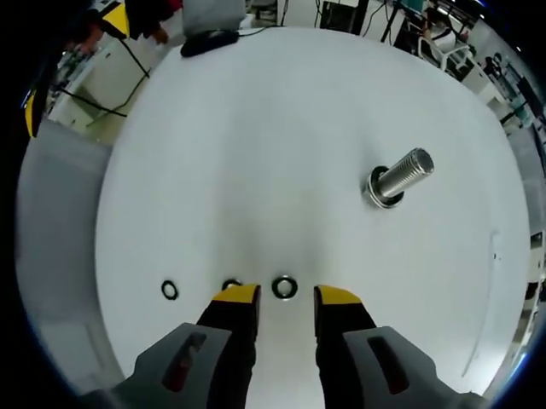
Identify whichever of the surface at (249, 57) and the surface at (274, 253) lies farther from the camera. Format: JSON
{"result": "surface at (249, 57)"}

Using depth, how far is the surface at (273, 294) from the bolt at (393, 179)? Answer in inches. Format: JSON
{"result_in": 4.9}

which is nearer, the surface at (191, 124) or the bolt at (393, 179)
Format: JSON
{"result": "bolt at (393, 179)"}

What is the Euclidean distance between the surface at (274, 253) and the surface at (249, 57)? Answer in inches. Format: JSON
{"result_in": 10.5}

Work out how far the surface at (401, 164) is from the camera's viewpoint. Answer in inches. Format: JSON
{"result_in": 3.9}

